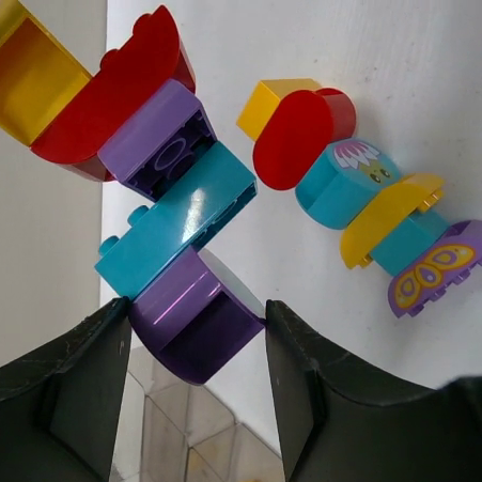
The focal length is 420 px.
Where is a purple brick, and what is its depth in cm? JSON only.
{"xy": [154, 149], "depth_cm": 12.3}
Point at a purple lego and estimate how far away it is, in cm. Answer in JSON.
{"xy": [197, 314], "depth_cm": 13.4}
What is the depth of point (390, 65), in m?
0.25
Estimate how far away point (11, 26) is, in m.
0.13
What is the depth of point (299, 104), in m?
0.23
